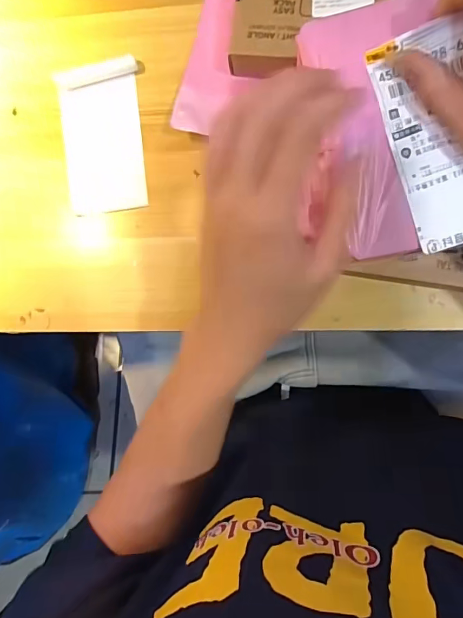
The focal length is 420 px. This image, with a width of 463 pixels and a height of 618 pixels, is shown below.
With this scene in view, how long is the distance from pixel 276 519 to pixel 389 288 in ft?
0.714

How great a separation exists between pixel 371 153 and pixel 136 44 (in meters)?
0.284

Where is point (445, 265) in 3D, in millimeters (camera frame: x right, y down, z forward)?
(168, -34, 327)

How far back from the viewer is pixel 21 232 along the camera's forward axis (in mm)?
414

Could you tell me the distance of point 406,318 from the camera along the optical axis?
363 mm

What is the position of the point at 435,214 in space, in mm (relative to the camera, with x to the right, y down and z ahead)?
(126, -58, 257)

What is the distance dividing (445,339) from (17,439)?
71.3cm

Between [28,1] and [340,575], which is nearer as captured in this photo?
[340,575]

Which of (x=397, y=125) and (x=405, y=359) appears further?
(x=405, y=359)

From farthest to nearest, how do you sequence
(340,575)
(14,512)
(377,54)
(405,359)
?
1. (14,512)
2. (405,359)
3. (377,54)
4. (340,575)

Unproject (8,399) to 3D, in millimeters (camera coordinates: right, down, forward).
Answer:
(-389, 157, 723)

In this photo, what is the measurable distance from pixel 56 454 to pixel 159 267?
0.644 m

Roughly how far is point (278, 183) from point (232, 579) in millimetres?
199

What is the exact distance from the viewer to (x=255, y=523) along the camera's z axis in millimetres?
247

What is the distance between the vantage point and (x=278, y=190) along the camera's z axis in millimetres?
207

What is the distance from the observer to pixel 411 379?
0.469 meters

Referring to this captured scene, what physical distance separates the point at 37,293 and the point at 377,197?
0.323m

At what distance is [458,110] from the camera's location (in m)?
0.232

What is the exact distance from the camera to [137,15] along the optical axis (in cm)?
40.9

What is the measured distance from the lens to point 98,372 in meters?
1.135

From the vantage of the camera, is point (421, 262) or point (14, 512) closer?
point (421, 262)

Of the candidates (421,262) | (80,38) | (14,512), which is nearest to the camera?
(421,262)

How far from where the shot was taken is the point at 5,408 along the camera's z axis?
71.5 cm
